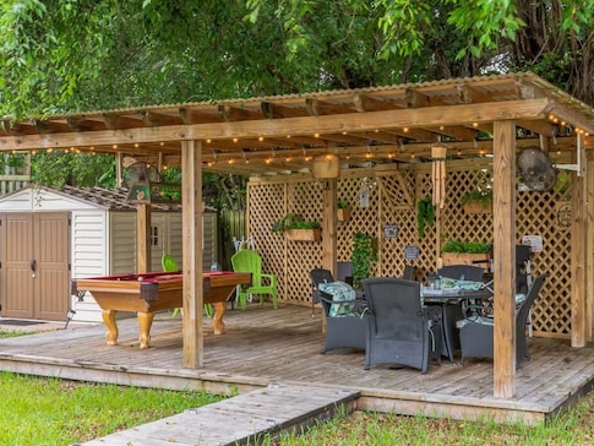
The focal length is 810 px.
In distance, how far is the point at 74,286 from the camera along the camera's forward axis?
333 inches

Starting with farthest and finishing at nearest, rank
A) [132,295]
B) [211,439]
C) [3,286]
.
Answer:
[3,286]
[132,295]
[211,439]

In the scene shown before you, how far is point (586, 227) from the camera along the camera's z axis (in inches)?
334

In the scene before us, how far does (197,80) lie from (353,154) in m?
2.73

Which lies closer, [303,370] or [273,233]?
[303,370]

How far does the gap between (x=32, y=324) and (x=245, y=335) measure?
3.84m

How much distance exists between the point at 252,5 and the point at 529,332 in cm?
506

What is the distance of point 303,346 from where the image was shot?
8.36 m

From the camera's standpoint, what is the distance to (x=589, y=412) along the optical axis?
6.21 meters

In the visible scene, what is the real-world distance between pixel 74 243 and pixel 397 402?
6545 millimetres

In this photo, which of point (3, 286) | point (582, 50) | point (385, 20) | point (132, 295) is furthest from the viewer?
point (3, 286)

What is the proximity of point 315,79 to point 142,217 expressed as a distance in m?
2.82

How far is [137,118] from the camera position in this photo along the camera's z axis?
738cm

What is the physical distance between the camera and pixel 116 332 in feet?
28.1

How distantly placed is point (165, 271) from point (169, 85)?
9.05 ft

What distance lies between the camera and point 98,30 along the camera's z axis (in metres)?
7.75

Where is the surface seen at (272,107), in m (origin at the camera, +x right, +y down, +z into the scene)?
(-0.20, -0.97, 6.73)

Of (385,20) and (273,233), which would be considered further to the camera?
(273,233)

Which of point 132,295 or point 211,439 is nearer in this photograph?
point 211,439

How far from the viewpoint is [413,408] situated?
6.06 m

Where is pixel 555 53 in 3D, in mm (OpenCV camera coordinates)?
(2979, -1957, 9423)

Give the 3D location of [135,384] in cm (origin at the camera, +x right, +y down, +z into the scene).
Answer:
(-146, 146, 725)

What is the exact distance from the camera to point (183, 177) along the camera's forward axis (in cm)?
727
